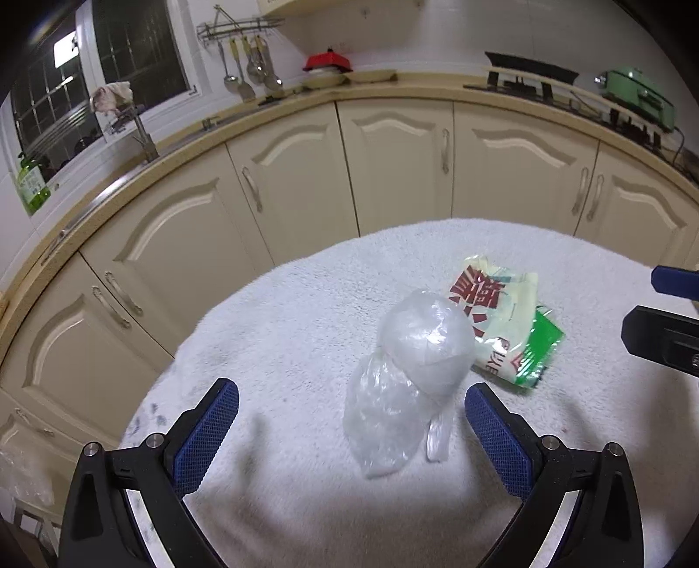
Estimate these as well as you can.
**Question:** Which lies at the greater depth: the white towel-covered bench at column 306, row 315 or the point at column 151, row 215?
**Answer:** It would be the point at column 151, row 215.

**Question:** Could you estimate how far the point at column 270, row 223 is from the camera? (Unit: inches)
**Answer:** The depth is 33.0 inches.

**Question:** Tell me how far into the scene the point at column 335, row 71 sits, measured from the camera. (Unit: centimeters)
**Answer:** It's 106.7 centimeters away.

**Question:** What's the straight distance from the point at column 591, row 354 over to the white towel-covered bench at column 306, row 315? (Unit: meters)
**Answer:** Close to 0.241 meters.

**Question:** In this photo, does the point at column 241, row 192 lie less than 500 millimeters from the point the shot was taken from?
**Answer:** No

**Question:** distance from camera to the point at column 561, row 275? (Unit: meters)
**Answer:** Maybe 0.216 meters.

